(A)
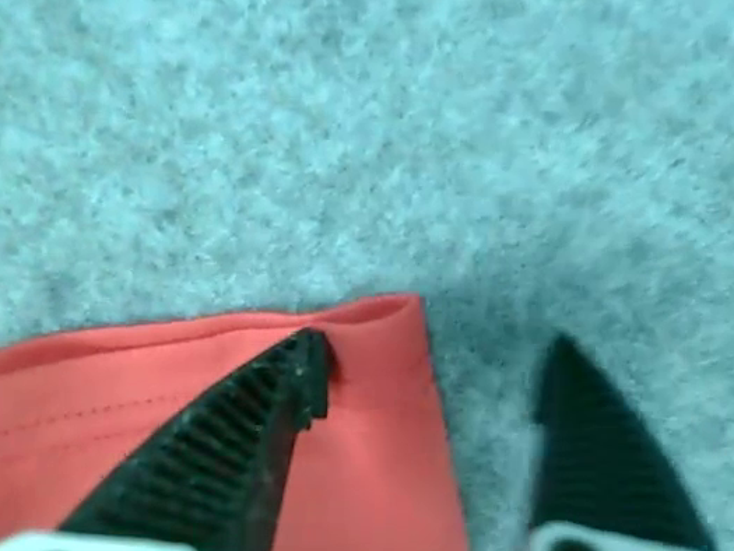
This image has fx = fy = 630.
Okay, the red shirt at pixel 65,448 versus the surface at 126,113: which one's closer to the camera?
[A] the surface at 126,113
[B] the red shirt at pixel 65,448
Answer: [A]
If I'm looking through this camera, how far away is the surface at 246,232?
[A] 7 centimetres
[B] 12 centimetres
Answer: [B]
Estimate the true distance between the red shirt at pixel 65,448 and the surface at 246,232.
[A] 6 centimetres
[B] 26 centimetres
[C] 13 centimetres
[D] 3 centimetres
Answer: [A]
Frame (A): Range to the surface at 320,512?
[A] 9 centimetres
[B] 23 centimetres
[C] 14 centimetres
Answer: [C]
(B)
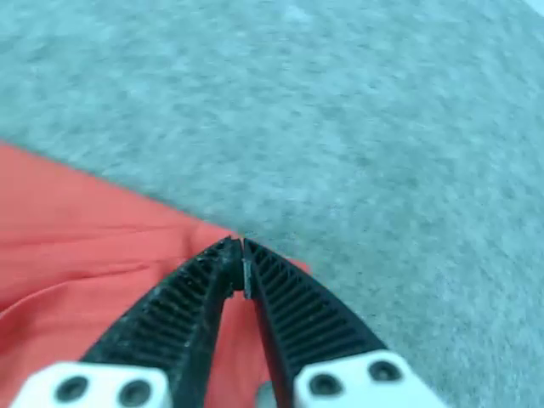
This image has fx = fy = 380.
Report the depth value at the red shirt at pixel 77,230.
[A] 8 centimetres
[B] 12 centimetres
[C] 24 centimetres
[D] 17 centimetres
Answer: [D]
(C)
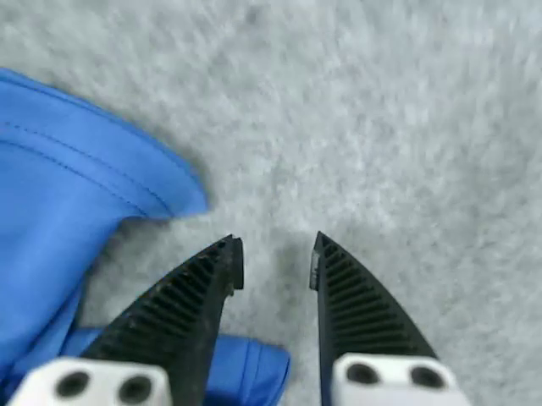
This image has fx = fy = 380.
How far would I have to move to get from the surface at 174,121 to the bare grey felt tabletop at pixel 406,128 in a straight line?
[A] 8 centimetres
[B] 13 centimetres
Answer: [A]
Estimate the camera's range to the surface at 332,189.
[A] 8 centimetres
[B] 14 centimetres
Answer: [B]
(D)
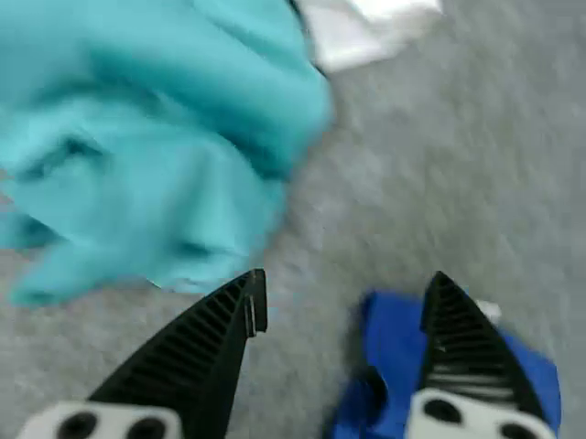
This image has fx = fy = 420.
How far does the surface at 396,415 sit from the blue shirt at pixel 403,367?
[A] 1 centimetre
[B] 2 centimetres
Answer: [B]
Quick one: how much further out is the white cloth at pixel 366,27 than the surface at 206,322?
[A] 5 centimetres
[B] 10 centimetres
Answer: [B]
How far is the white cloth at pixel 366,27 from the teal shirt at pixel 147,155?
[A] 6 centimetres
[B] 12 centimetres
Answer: [B]
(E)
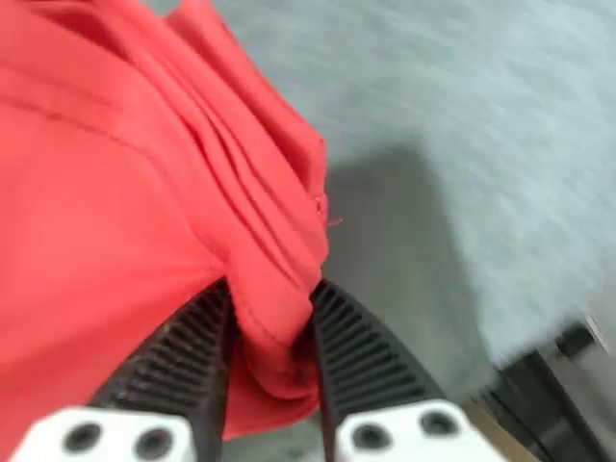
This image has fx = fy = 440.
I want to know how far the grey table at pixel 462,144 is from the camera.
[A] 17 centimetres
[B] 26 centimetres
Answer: [B]
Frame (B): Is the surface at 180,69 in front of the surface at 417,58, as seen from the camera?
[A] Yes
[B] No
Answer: [A]
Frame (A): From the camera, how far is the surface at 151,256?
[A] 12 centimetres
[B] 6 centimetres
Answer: [A]
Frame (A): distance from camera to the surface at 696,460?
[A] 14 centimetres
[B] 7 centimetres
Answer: [A]
